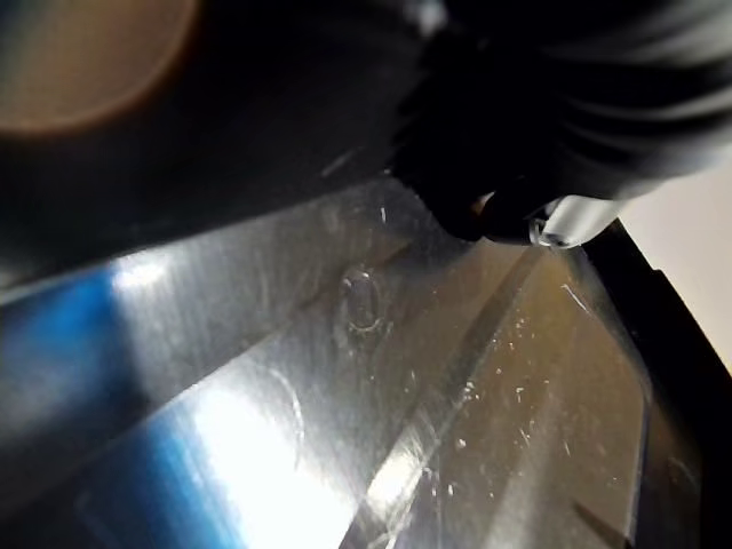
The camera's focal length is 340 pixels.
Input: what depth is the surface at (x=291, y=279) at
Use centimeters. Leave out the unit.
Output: 7.1
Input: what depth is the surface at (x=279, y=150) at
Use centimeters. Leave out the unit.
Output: 6.8
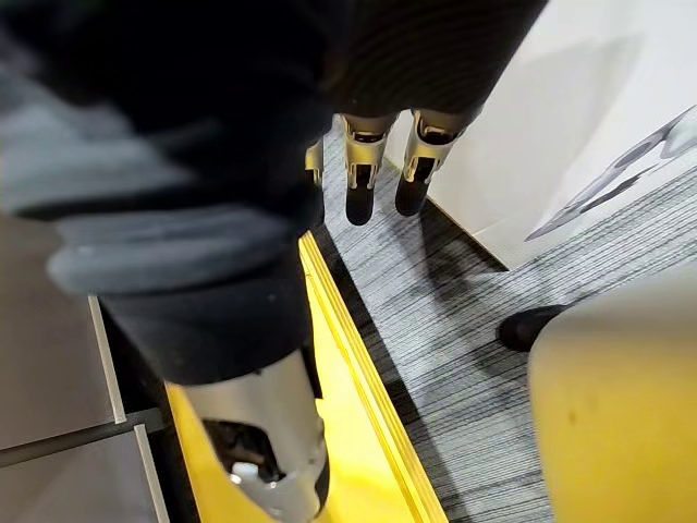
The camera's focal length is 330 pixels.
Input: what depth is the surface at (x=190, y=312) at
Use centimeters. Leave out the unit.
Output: 5.8
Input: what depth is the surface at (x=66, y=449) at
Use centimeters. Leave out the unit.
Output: 73.9
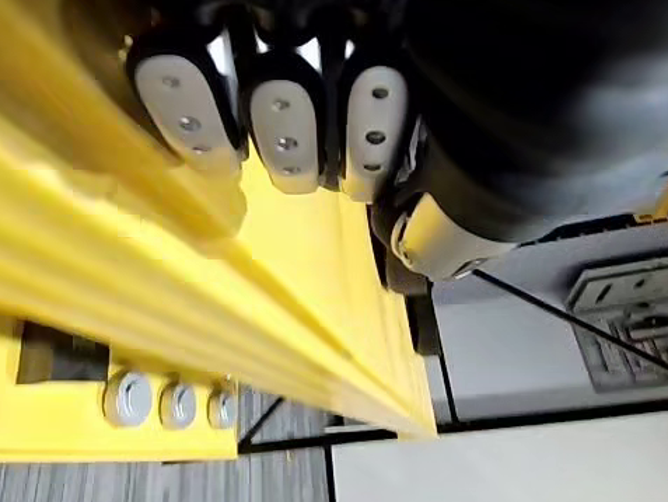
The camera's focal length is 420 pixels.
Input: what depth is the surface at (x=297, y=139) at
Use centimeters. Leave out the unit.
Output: 8.8
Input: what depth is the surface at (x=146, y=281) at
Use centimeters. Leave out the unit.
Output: 10.4
